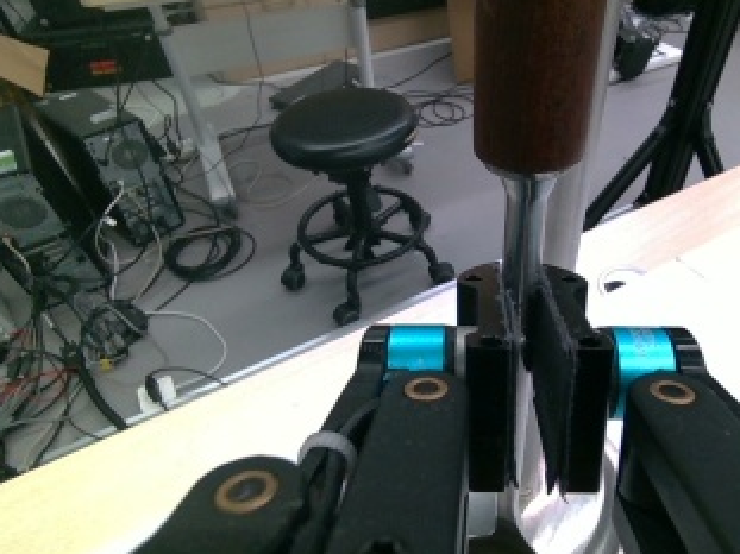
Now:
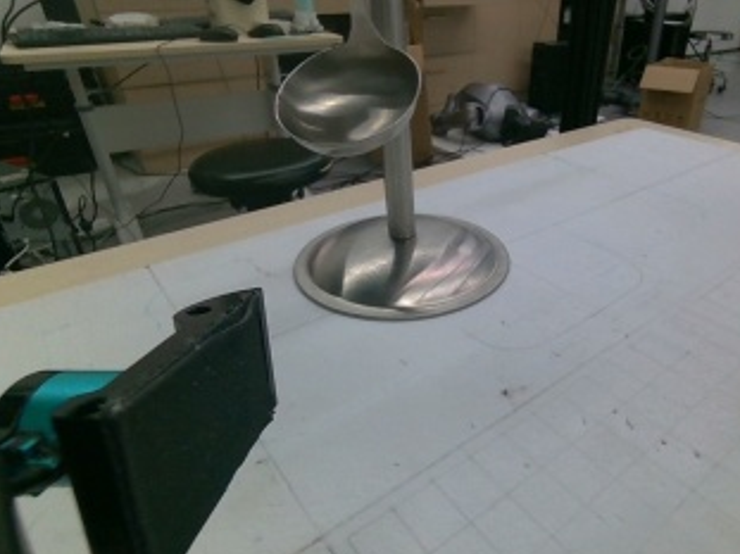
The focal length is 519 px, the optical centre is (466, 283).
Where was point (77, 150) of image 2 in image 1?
[157, 55]
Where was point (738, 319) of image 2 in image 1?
out of view
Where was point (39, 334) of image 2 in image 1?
out of view
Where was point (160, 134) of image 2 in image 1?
[239, 56]
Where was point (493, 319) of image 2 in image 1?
out of view
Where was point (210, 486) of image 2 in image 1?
on the gripper
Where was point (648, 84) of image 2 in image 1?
out of view
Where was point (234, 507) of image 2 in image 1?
out of view
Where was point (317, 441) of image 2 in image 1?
out of view
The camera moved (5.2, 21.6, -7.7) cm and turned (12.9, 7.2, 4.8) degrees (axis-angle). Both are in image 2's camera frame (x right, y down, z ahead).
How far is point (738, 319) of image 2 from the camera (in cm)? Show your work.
Same point in image 1: out of view, so can't triangulate
Depth by eye ≈ 31.2 cm
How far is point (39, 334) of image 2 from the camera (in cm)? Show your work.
Same point in image 1: out of view, so can't triangulate
Depth by eye ≈ 29.0 cm
